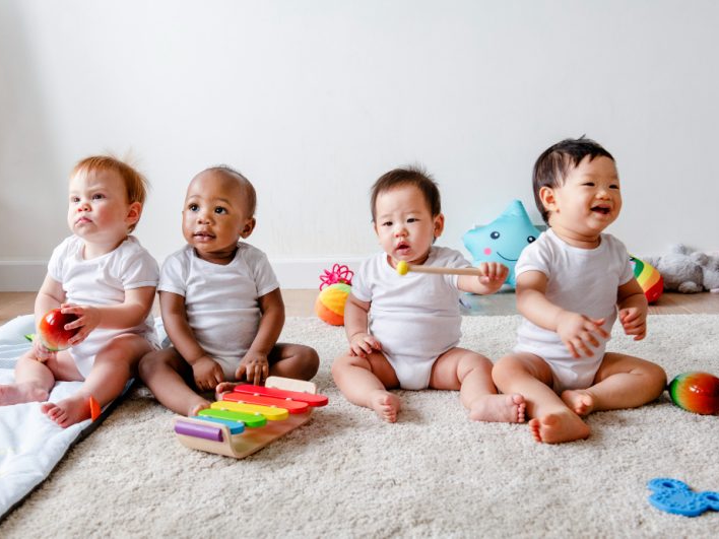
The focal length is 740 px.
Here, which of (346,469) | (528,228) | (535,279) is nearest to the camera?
(346,469)

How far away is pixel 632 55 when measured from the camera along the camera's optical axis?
241 cm

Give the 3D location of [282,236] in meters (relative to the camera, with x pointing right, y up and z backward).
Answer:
(-0.27, 0.12, -2.59)

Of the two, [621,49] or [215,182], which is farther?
[621,49]

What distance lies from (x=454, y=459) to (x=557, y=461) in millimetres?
145

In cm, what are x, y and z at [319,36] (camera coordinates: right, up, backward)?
(-13, 77, -246)

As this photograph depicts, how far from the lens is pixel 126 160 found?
1562 millimetres

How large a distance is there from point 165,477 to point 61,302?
0.63m

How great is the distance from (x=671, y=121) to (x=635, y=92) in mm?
154

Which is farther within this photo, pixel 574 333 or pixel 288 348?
pixel 288 348

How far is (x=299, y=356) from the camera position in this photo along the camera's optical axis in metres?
1.45

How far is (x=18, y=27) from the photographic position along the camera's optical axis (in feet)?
8.29

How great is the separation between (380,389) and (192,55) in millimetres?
1606

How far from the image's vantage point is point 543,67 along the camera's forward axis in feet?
7.99

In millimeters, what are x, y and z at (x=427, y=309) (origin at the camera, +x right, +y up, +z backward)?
(129, -76, -1427)

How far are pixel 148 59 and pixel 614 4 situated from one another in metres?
1.54

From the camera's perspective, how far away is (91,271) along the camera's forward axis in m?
1.46

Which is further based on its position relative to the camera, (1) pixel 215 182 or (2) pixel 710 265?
(2) pixel 710 265

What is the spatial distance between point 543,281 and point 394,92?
1.33 m

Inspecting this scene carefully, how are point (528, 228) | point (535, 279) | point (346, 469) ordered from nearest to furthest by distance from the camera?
point (346, 469) < point (535, 279) < point (528, 228)

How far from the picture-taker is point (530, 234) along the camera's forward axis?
7.73ft

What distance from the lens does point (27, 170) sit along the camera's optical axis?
2620 mm

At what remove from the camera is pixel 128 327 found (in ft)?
4.63
